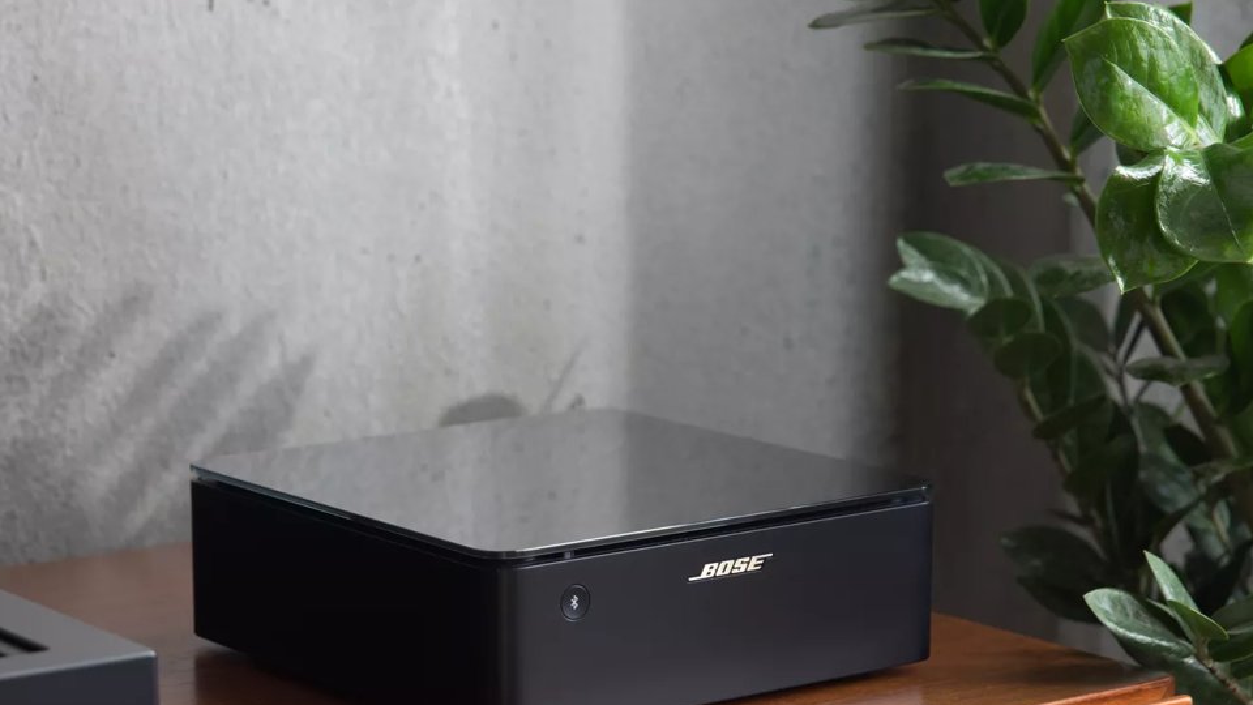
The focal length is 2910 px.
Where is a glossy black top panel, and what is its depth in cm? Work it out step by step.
Pixel: (555, 483)
Edge pixels: (199, 478), (923, 483)
Span in the image = sqrt((923 - 199)^2 + (483 - 478)^2) = 724 px
Real span ≈ 29.3 cm
Depth = focal length * real span / span in the image = 2910 * 29.3 / 724 = 117.8 cm
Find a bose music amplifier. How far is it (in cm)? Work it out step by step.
Pixel: (560, 571)
Edge pixels: (197, 565), (928, 571)
Span in the image = sqrt((928 - 197)^2 + (571 - 565)^2) = 731 px
Real span ≈ 28.3 cm
Depth = focal length * real span / span in the image = 2910 * 28.3 / 731 = 112.7 cm
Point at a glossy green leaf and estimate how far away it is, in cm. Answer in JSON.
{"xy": [1078, 5], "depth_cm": 126.6}
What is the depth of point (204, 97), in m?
1.385
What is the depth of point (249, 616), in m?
1.176
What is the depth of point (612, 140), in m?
1.505
